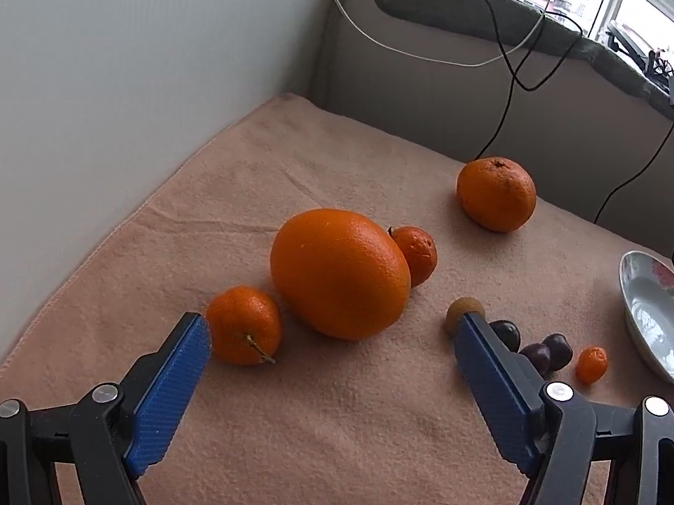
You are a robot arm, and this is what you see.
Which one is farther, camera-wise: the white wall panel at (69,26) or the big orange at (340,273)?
big orange
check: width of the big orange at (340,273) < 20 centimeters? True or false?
True.
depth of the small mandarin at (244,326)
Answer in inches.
6.2
